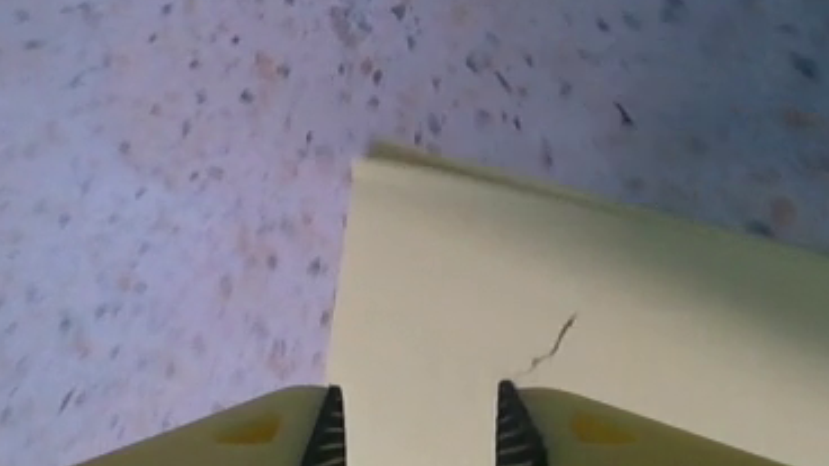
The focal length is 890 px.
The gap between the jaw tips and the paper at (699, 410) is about 44 millimetres.
